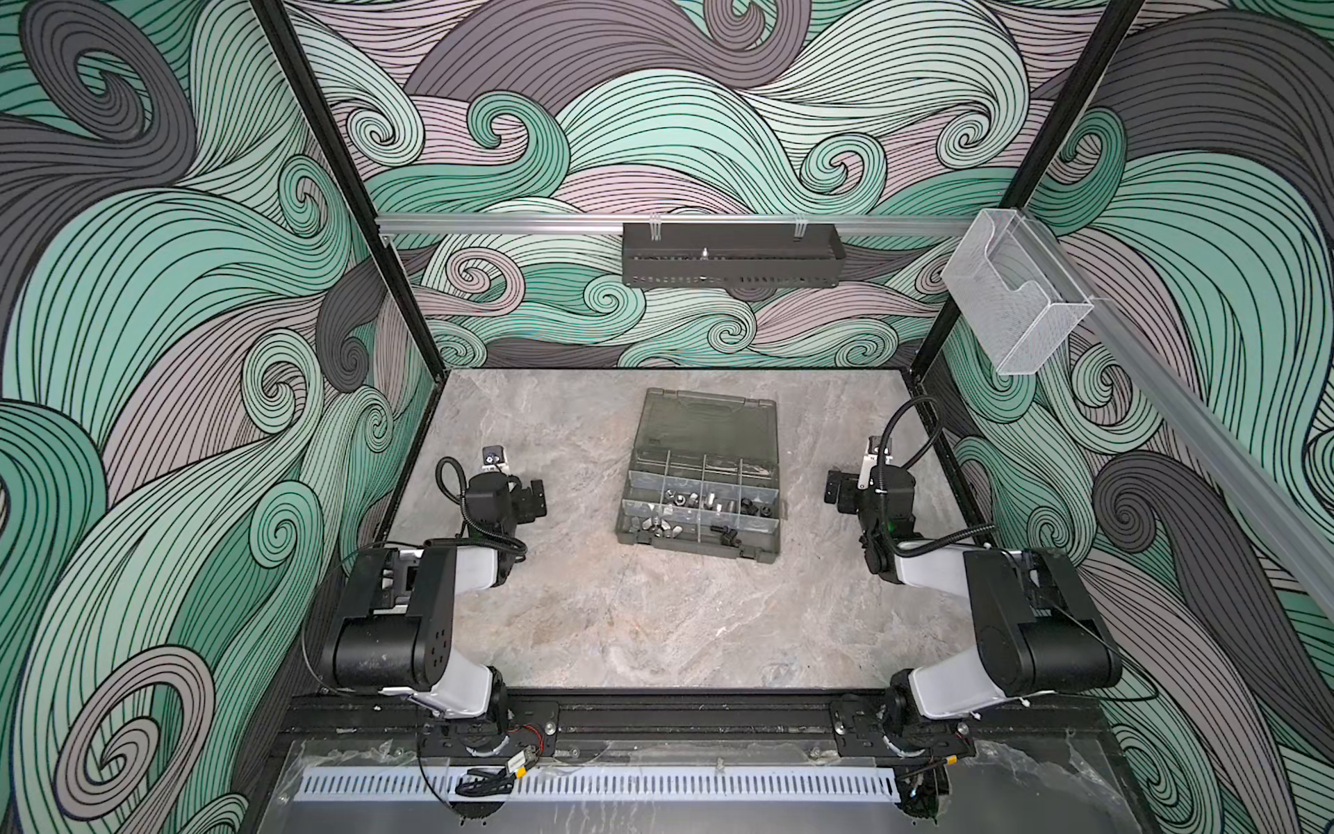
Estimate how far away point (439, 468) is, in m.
0.807
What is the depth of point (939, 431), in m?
1.167
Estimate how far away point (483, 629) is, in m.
0.847
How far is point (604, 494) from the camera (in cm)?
102.0
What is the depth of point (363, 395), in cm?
96.5
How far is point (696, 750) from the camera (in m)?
0.736
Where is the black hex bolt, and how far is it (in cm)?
(728, 538), 93.4 cm
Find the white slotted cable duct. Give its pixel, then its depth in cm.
(522, 783), 71.2 cm
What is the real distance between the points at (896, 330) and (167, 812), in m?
1.448
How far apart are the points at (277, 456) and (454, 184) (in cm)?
55.1
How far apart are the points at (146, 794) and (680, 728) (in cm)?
63.7
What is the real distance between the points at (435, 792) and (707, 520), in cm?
57.5
